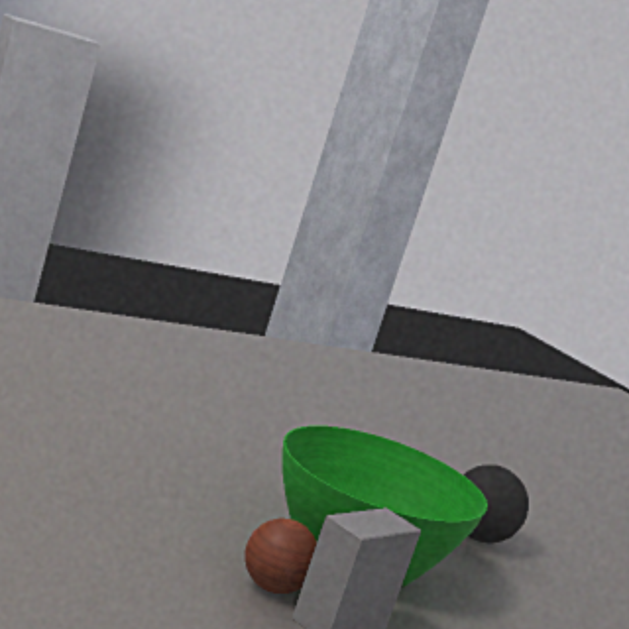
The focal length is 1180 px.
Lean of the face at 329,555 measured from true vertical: 0°
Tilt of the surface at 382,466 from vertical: 21°
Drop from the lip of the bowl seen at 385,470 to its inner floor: 5 centimeters
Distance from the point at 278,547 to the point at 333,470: 15 centimeters
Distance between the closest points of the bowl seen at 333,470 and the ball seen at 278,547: 2 centimeters
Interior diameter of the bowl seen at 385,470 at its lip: 13 centimeters
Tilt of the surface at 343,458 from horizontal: 69°
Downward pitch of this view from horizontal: 12°
